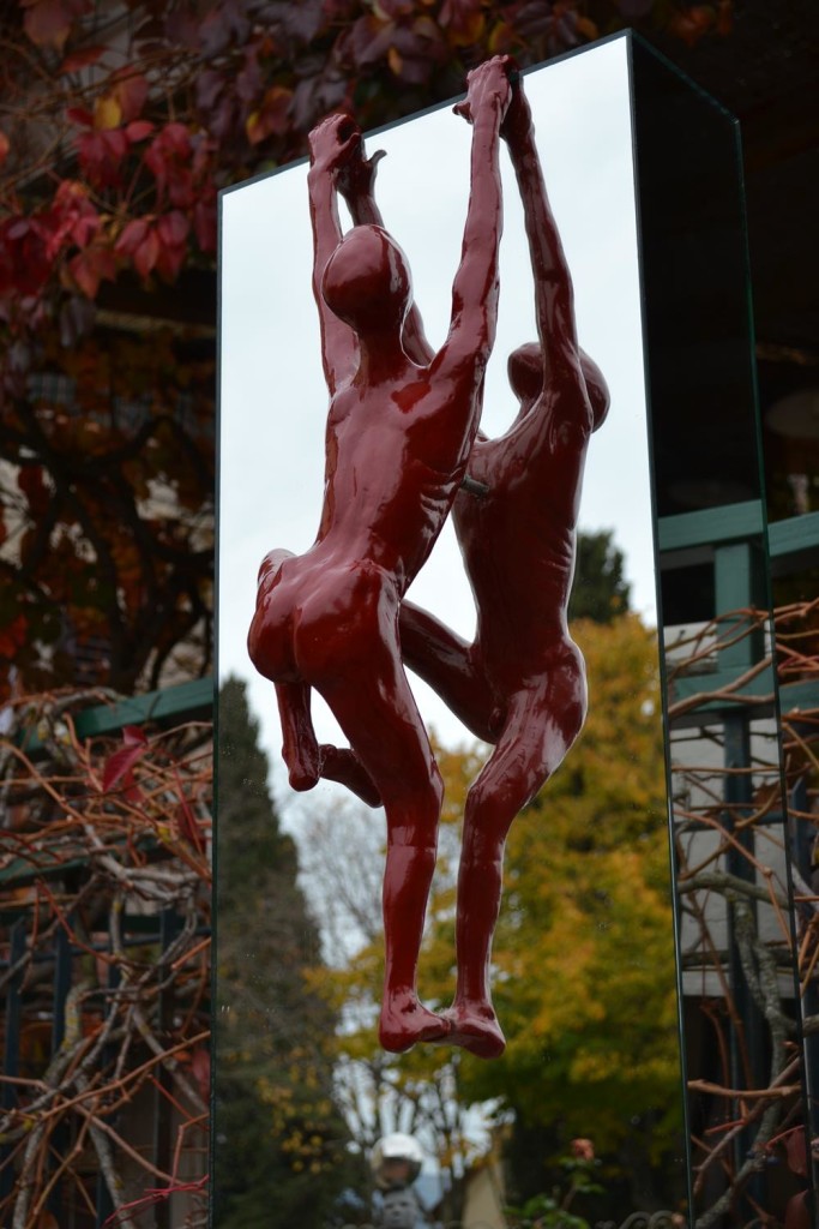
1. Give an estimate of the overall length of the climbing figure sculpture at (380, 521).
Around 0.96 m
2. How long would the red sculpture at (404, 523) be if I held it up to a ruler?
Around 0.98 m
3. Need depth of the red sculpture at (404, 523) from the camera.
Around 2.33 m
